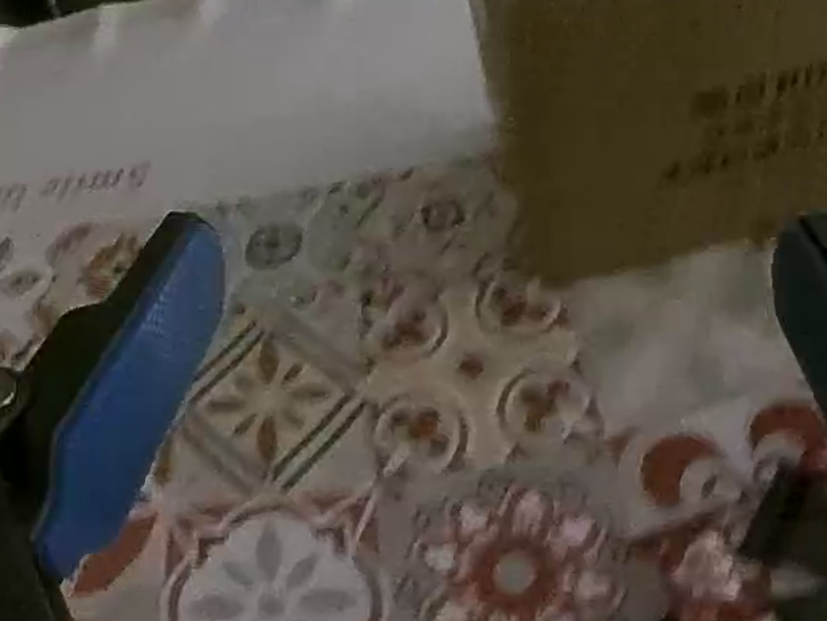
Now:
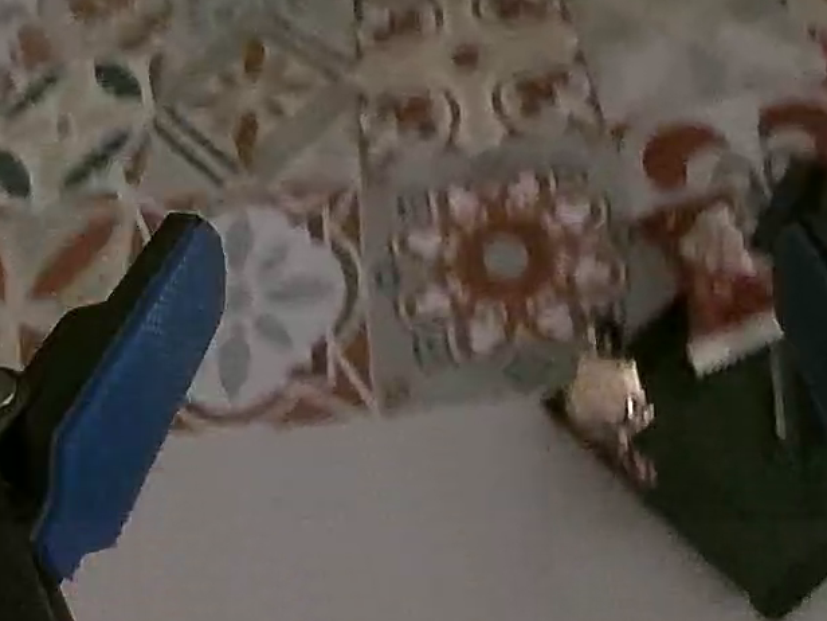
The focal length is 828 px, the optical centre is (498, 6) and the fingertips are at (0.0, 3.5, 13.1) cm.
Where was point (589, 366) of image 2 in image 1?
out of view
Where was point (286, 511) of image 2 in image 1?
out of view
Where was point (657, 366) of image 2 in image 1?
out of view
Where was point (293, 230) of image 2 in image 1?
[317, 541]
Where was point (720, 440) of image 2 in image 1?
out of view
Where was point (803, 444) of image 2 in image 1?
out of view
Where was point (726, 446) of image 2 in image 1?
out of view
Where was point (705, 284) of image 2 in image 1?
[692, 611]
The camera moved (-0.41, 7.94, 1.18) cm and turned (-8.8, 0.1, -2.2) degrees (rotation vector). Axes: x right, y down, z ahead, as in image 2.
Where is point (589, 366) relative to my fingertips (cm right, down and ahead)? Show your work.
In image 1: out of view, so can't triangulate
Depth ≈ 20.6 cm
Right of the camera ≈ 2.4 cm
Down from the camera ≈ 9.6 cm
Offset = (right, down, depth) - fingertips = (2.4, 9.6, 20.6) - (0.0, 3.5, 13.1) = (2.4, 6.1, 7.5) cm
Between the fingers? no
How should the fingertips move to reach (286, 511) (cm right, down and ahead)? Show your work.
In image 1: out of view, so can't triangulate
Depth ≈ 19.4 cm
Right of the camera ≈ -5.9 cm
Down from the camera ≈ 14.0 cm
Offset = (right, down, depth) - fingertips = (-5.9, 14.0, 19.4) - (0.0, 3.5, 13.1) = (-5.9, 10.5, 6.3) cm
Between the fingers? no
